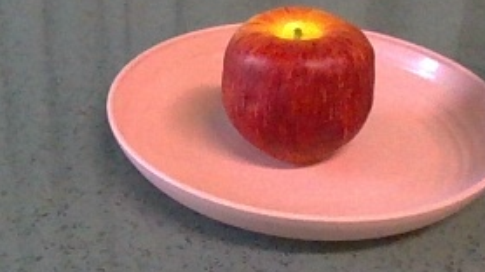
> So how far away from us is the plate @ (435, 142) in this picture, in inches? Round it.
approximately 14 in
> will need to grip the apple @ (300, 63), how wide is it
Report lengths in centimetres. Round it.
approximately 7 cm
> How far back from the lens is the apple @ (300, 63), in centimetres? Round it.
approximately 30 cm
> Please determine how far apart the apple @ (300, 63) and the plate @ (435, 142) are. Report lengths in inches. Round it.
approximately 4 in
